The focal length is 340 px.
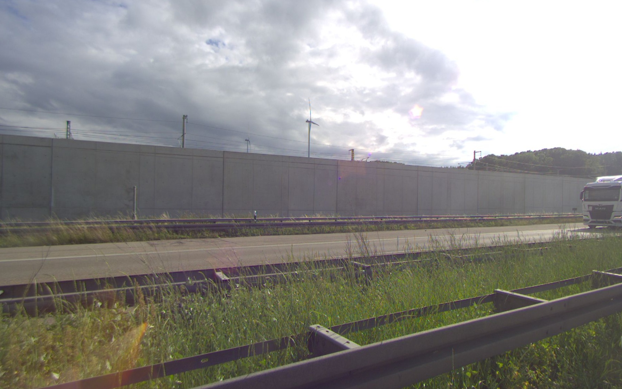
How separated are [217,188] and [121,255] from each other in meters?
14.6

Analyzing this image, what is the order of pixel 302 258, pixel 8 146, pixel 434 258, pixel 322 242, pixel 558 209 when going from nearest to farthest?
1. pixel 434 258
2. pixel 302 258
3. pixel 322 242
4. pixel 8 146
5. pixel 558 209

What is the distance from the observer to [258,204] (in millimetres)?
25984

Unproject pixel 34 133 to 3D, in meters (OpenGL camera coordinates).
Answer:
(-15.57, 3.29, -19.09)

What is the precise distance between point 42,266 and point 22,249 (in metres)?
4.66

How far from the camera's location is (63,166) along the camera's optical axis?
1971 cm

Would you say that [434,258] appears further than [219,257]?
No

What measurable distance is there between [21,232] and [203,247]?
859 cm

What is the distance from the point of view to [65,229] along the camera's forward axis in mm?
14802

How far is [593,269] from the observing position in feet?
13.4

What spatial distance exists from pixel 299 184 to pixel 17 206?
702 inches

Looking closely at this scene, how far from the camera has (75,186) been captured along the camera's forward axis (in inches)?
787

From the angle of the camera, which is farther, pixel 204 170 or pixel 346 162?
pixel 346 162

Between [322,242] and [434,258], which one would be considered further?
[322,242]

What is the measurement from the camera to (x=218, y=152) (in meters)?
24.4

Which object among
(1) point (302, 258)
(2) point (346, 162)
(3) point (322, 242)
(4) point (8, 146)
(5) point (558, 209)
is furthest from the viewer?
(5) point (558, 209)

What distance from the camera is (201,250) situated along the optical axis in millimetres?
11192

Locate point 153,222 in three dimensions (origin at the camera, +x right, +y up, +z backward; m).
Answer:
(-7.75, -1.34, -16.75)

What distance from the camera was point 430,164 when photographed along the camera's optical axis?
36.1 metres

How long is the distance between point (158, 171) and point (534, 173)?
1866 inches

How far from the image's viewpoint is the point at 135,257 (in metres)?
9.59

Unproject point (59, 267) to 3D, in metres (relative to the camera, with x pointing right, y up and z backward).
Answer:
(-5.98, -1.67, -8.03)

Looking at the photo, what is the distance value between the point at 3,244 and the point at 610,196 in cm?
3805
